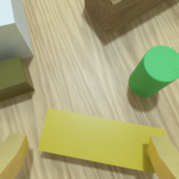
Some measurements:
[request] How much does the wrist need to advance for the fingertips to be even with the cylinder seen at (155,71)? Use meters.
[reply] 0.019 m.
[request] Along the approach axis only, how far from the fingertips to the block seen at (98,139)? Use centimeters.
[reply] 0.7 cm.
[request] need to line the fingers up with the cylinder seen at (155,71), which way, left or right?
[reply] Right.
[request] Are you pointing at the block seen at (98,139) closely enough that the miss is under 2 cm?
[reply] Yes.
